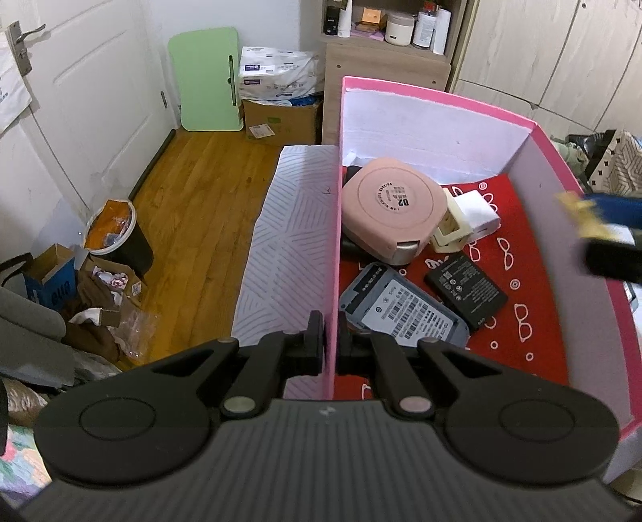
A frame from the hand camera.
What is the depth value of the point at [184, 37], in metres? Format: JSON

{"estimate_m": 1.084}

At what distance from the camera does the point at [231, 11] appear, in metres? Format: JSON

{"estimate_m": 1.008}

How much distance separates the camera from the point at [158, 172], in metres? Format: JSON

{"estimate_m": 1.315}

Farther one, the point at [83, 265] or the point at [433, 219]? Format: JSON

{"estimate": "point at [83, 265]"}

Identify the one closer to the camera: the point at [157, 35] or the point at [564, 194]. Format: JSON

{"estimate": "point at [564, 194]"}

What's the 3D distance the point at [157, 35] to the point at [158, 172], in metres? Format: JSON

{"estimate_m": 0.740}

